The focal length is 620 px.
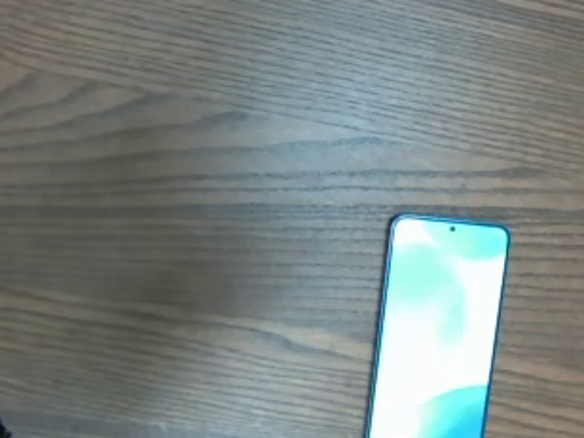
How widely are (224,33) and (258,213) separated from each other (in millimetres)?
105

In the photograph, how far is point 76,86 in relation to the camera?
1.141ft

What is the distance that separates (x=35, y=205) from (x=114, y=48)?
0.324ft

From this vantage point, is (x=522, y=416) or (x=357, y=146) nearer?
(x=357, y=146)

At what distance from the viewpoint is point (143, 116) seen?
1.158ft

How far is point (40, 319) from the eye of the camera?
35.6 cm

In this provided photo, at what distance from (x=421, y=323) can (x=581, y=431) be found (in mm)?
140

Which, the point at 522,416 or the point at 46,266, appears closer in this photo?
the point at 46,266

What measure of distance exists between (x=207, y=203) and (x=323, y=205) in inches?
2.67

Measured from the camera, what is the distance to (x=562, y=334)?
392 mm

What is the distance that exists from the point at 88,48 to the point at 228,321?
0.571 ft

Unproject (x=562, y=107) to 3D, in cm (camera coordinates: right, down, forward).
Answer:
(16.9, -7.0, 37.9)

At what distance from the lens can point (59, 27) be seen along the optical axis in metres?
0.34

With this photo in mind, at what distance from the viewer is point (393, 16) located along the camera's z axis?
363mm

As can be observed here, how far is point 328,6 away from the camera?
0.36 m

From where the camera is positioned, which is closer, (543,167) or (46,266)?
(46,266)

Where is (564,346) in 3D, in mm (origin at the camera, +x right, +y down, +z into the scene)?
(177, 83, 393)

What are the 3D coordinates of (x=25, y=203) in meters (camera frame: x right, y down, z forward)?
(-0.149, -0.008, 0.350)

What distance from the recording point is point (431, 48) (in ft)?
1.21

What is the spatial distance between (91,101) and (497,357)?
0.29 meters

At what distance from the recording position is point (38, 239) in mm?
352
